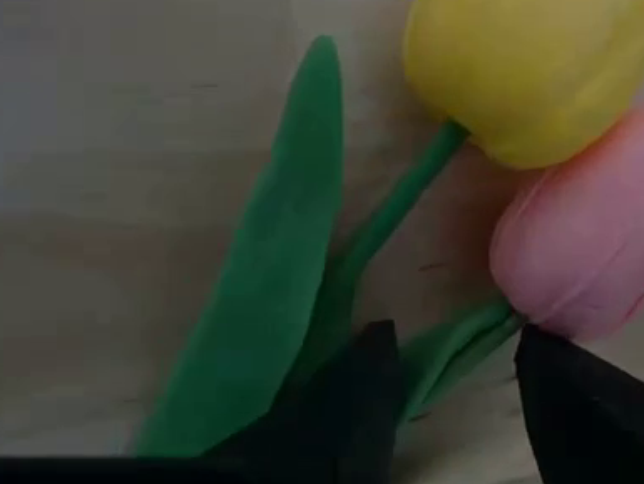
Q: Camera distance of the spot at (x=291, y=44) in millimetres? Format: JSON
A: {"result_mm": 93}
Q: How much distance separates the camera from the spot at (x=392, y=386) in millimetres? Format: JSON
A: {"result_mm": 90}
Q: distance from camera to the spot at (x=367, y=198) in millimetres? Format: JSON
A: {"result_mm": 101}
